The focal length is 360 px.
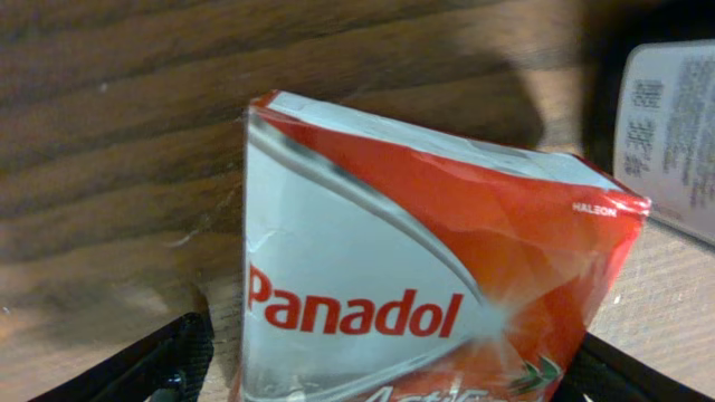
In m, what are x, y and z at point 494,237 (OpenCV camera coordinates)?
(0.023, 0.006, 0.061)

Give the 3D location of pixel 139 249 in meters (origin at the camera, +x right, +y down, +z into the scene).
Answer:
(-0.057, 0.012, 0.092)

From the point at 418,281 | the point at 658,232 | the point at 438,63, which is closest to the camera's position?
the point at 418,281

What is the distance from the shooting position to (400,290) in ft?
0.201

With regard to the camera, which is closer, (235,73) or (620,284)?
(235,73)

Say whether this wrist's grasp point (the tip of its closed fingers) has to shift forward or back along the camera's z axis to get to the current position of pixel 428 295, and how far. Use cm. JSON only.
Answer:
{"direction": "back", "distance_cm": 3.3}

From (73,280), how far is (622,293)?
0.525 feet

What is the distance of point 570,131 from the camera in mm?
92

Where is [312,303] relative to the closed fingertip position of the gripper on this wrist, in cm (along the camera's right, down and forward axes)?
(-0.7, -1.7, -3.6)

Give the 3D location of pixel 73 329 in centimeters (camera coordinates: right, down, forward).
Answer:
(-7.8, 3.5, 9.8)

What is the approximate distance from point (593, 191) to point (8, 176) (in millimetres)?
125

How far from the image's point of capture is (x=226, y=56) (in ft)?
0.257

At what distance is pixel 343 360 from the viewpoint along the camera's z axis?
0.064m

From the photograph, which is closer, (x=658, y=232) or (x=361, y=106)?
(x=361, y=106)

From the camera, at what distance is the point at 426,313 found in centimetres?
6.3

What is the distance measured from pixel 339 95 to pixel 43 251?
0.084m

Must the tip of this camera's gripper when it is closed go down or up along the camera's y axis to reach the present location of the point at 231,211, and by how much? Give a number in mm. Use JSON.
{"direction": "up", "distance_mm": 31}

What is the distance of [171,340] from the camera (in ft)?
0.253

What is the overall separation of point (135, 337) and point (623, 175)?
0.133m

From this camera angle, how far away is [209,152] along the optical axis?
0.085m

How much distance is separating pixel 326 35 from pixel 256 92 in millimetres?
20

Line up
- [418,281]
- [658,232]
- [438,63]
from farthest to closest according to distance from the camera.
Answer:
[658,232], [438,63], [418,281]

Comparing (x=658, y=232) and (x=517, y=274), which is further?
(x=658, y=232)

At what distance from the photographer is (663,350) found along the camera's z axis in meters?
0.125

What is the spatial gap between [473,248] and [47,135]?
0.095 m

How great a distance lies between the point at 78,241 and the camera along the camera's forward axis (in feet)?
0.295

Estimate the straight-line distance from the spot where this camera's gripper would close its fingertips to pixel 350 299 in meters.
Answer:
0.039
